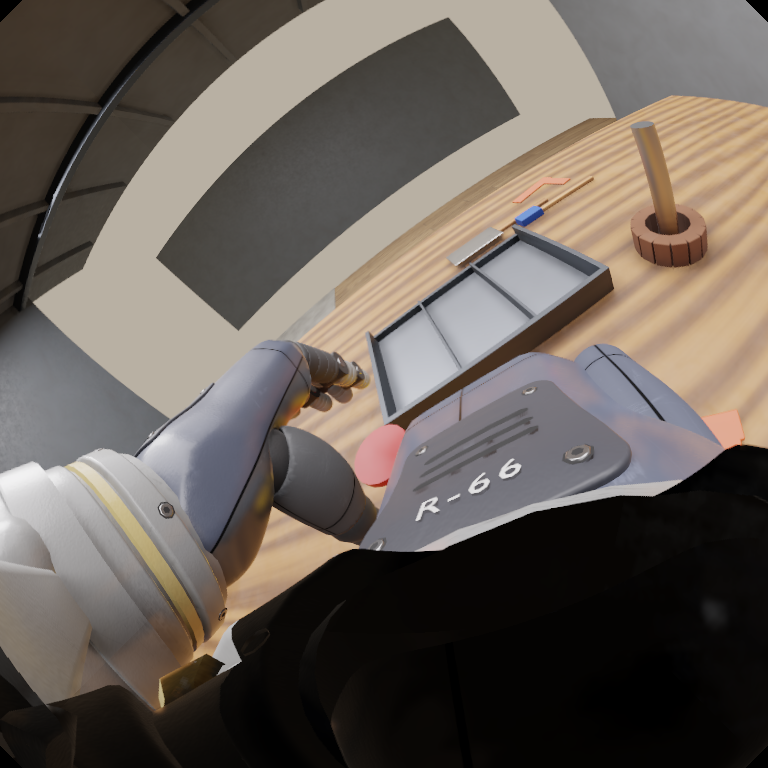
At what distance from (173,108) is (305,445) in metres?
4.32

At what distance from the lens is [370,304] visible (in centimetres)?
73.3

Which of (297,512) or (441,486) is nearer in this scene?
(441,486)

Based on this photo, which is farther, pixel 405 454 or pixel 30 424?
pixel 30 424

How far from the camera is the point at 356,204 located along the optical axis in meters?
6.26

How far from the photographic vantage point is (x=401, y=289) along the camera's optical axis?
2.223ft

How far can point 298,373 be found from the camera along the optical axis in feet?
0.41

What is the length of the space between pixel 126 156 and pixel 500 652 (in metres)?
4.37

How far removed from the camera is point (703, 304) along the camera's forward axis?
213 millimetres

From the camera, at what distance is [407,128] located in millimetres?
5294

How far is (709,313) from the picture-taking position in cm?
20.4

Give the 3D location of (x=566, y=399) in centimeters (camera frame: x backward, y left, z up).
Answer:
(-4.4, -2.9, -0.2)

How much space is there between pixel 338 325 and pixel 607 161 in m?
0.79

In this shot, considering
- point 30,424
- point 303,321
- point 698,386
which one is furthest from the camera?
point 303,321

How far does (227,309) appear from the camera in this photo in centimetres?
723.2

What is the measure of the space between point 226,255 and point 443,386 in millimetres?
7740

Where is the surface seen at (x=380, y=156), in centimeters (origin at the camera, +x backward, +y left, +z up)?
(-564.4, 7.5, 490.6)

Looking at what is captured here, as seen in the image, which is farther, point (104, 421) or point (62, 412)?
point (104, 421)

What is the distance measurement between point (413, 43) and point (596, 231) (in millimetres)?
7899

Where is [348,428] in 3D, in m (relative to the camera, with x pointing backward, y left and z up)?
(-0.493, 0.056, -0.070)

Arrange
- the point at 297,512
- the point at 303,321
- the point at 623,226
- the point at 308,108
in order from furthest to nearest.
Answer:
the point at 308,108, the point at 303,321, the point at 623,226, the point at 297,512

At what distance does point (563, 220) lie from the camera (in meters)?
0.46

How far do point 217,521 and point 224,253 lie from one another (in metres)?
7.94
